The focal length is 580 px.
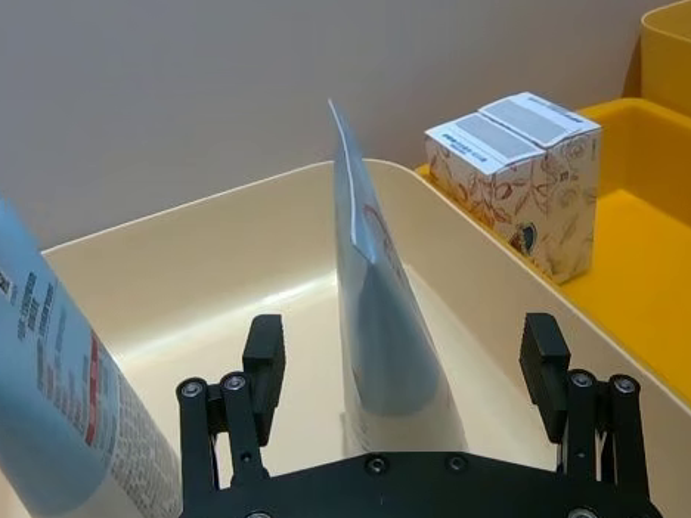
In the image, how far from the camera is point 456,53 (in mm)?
347

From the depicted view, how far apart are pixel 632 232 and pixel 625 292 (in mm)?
60

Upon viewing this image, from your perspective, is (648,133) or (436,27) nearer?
(436,27)

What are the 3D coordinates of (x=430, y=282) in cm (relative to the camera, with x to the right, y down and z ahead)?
(5.1, 1.4, 34.4)

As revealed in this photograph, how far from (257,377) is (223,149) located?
0.19 meters

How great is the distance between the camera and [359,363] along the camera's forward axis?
151 millimetres

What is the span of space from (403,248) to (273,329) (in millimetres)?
198

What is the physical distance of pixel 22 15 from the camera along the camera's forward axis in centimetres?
26.1

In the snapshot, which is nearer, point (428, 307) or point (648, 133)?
point (428, 307)

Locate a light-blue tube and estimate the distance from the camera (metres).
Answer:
(378, 310), 0.132 metres

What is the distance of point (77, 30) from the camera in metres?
0.27

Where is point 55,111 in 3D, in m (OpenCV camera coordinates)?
(-0.141, -0.072, 0.288)

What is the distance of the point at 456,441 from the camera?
0.19 meters

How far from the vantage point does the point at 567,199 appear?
30.1cm

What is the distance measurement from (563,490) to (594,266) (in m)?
0.26

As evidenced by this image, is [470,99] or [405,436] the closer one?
[405,436]

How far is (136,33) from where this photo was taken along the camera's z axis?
0.28 m

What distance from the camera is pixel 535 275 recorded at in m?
0.24
